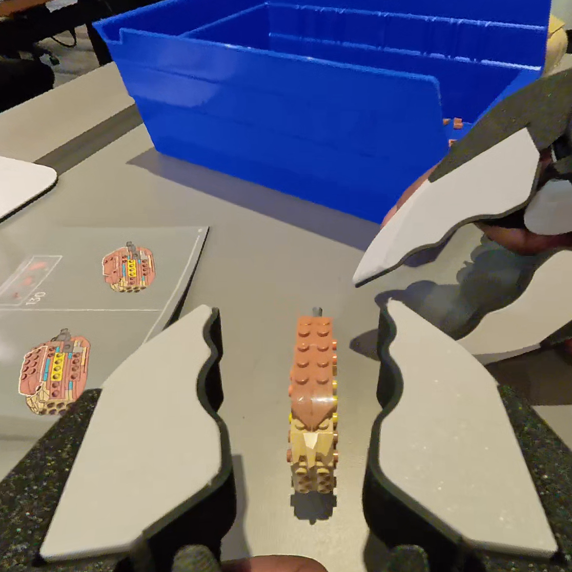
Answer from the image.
[INFO] depth order the point at column 559, row 156 vs the point at column 61, row 299 - farther: point at column 61, row 299
[INFO] depth order the point at column 129, row 259 vs the point at column 383, row 476 - farther: point at column 129, row 259
[INFO] the point at column 276, row 233 depth (from camera) (inches): 12
[INFO] the point at column 4, row 270 camera depth (inches): 12
[INFO] d(the point at column 276, row 233, the point at column 129, row 259) (inches): 4
[INFO] the point at column 60, row 260 depth (inches): 12
